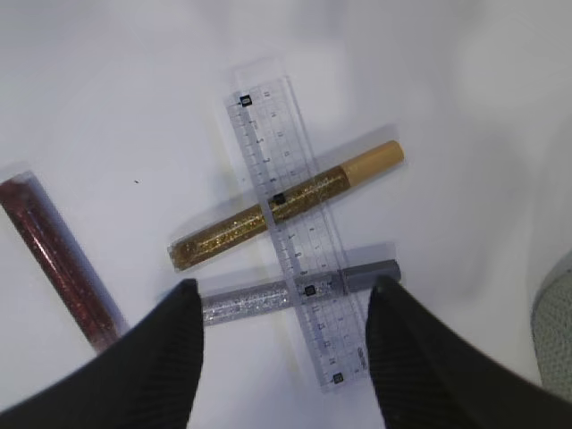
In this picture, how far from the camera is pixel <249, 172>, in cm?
23.0
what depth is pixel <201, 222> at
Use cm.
23.0
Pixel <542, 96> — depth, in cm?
24.5
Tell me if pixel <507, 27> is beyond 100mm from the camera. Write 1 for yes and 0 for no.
1
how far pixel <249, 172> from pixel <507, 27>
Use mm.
160
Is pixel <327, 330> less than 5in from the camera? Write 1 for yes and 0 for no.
0
